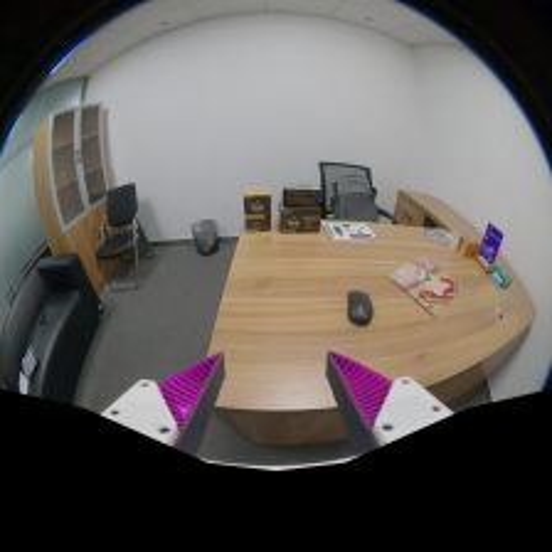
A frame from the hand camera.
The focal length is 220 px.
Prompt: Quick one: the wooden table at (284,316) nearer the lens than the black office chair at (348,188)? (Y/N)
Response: Y

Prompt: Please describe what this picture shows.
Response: The picture shows an office with a large wooden desk holding a computer mouse, papers and small boxes, surrounded by chairs, a cabinet and a waste bin, with two gripper fingers in the foreground.

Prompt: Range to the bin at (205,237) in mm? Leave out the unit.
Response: 1958

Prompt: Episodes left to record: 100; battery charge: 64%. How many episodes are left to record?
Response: There are 100 episodes left to record.

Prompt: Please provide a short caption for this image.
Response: Robot gripper facing an office desk

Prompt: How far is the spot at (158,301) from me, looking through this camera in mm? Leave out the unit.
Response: 1554

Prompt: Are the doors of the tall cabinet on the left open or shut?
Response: They are shut.

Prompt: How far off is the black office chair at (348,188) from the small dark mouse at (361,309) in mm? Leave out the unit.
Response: 1172

